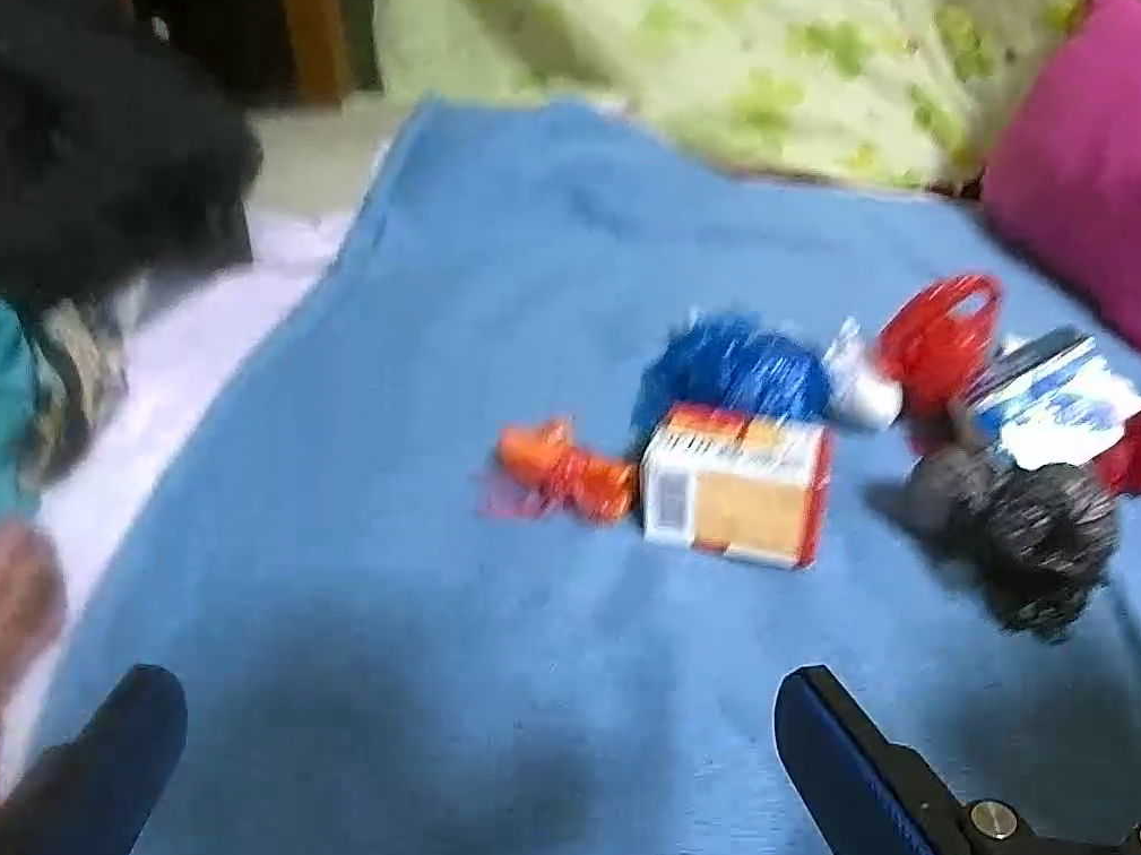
If a box is put right beside the crumpled blue wrapper seen at (738, 370) on its right-hand side in the picture, is it horizontally closer to the blue-and-white packet seen at (1055, 398) than the crumpled blue wrapper seen at (738, 370) is? -> yes
Suppose the dark crumpled bag seen at (1010, 523) gets bumped leftward in the photo. Does that move it toward the centre? -> yes
A person stands across from the camera looking straight at it. To that person, is the crumpled blue wrapper seen at (738, 370) on the right or left side of the blue-and-white packet seen at (1055, 398)? -> right
